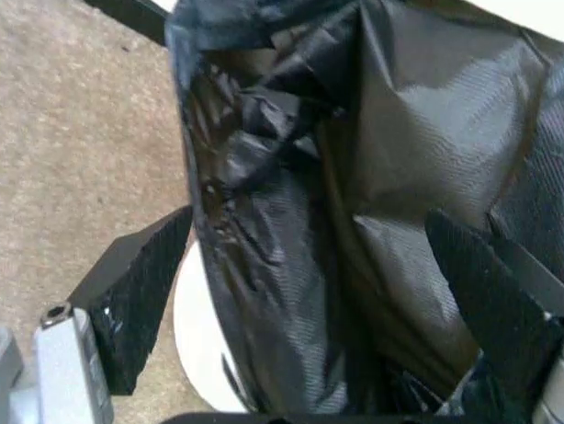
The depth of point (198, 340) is 0.377 m.
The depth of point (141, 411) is 0.333 m.
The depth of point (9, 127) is 0.328 m.
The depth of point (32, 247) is 0.315 m.
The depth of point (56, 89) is 0.362 m.
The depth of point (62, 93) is 0.365 m.
